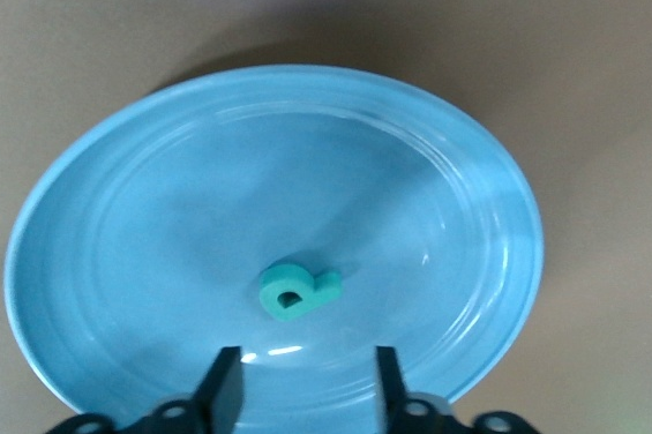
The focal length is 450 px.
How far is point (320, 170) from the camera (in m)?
0.158
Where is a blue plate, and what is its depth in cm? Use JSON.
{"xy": [238, 172], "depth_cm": 15.4}
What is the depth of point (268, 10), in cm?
13.5
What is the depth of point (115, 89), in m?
0.140
